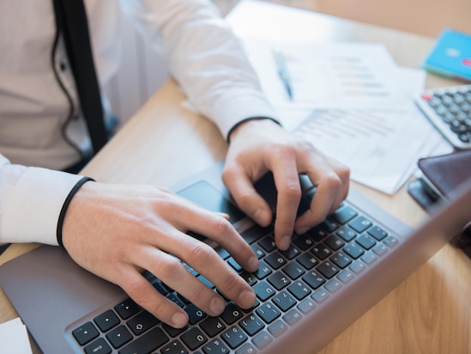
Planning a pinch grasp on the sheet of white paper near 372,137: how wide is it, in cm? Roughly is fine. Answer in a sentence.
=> Measured across, the sheet of white paper near 372,137 comes to 19cm.
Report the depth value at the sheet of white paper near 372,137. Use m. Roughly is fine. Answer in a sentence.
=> In camera coordinates, the sheet of white paper near 372,137 has a depth of 0.82m.
